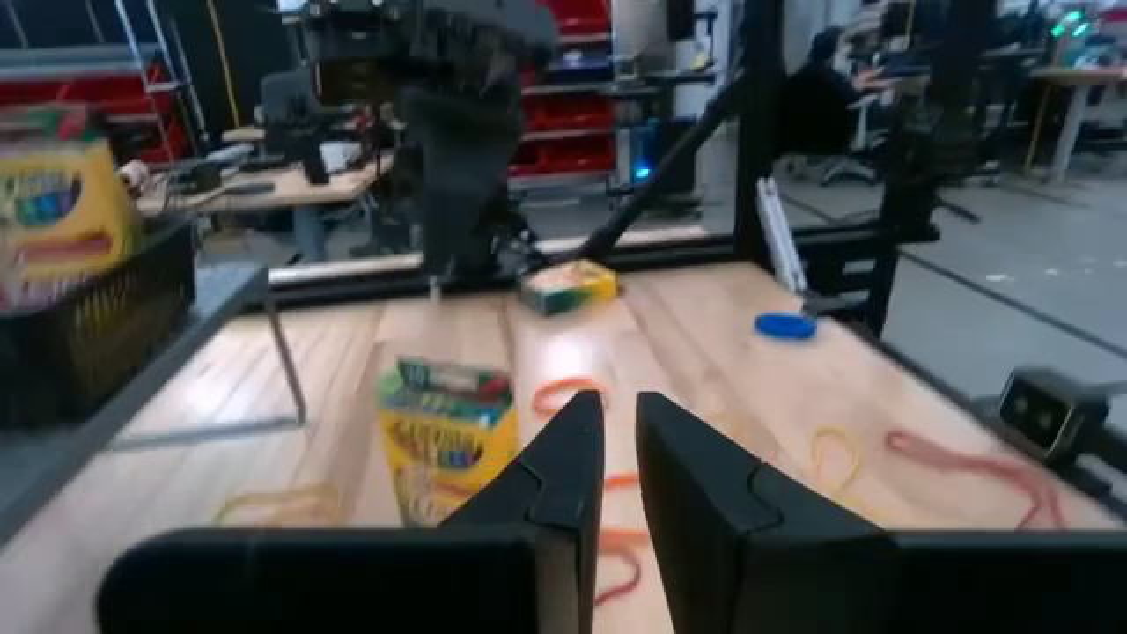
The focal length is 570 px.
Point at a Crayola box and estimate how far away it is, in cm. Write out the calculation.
Position in the image: (448, 414)
Endpoints: (387, 448), (517, 425)
Apparent size = √((517 - 387)² + (448 - 425)²) = 132 px
Physical size ≈ 7.1 cm
Distance = focal length × physical size / apparent size = 570 × 7.1 / 132 = 30.7 cm
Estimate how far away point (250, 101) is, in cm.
398.3
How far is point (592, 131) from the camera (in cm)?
388.9
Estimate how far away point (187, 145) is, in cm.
391.4
